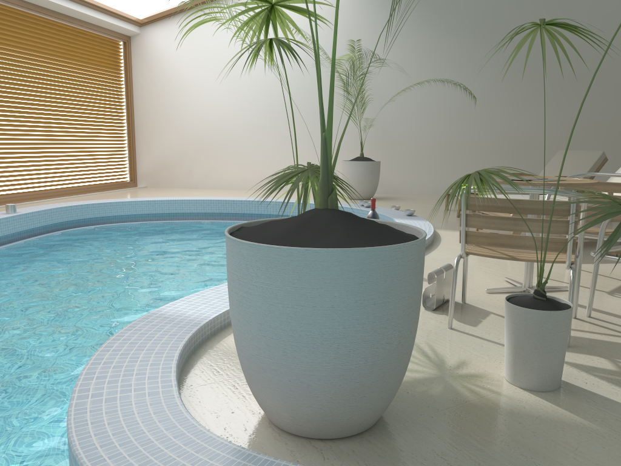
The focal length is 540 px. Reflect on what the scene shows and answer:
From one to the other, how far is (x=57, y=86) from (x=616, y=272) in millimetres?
8868

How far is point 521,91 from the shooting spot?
9.15 metres

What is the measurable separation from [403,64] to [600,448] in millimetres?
8726

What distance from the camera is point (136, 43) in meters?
10.7

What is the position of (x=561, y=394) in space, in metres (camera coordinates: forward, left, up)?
(2.03, -0.95, -0.61)

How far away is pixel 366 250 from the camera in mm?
1483

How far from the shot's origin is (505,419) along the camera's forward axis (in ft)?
6.05

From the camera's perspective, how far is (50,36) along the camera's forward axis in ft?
29.3

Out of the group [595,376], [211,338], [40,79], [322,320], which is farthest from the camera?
[40,79]

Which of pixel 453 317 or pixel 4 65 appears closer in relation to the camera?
pixel 453 317

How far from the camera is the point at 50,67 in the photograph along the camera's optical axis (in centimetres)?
898

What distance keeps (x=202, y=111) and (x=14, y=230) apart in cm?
512

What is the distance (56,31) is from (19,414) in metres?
8.53

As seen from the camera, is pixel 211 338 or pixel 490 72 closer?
pixel 211 338

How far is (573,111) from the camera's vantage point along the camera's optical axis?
901cm

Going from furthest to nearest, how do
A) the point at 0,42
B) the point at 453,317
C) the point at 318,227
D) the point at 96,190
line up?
the point at 96,190, the point at 0,42, the point at 453,317, the point at 318,227

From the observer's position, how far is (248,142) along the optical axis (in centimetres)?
1049

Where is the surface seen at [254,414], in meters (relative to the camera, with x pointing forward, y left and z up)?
(1.87, 0.19, -0.63)

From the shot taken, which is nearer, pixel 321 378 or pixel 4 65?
pixel 321 378

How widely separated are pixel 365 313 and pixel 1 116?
8376 mm

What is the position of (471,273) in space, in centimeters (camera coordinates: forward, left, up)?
(393, -118, -29)

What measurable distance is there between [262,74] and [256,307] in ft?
30.3

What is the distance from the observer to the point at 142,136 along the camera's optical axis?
11.0 meters
